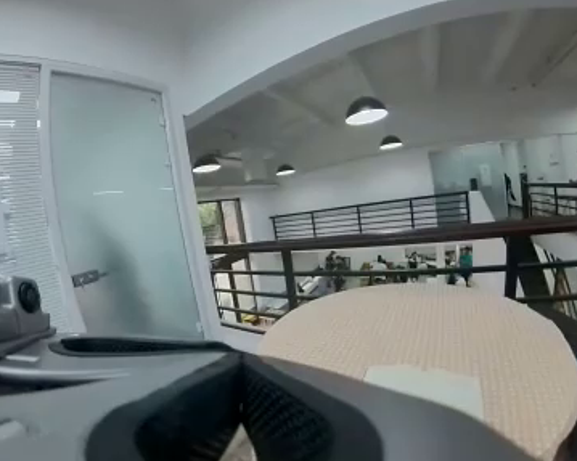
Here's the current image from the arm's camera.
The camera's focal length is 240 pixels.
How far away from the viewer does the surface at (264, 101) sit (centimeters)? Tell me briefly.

The range from the camera to the surface at (264, 101) is 497.4cm.

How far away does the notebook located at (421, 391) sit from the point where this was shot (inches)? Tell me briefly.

Along the camera's viewing axis, the notebook located at (421, 391) is 19.6in out.

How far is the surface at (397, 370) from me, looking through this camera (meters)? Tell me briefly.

From the lens, the surface at (397, 370) is about 0.592m away.

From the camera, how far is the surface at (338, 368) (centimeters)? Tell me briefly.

The surface at (338, 368) appears at a camera distance of 64.2cm.

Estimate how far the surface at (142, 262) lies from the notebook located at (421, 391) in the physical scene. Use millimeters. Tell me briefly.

As the crow flies, the notebook located at (421, 391) to the surface at (142, 262) is 1706mm.

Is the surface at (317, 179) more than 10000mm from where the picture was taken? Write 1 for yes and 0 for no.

0

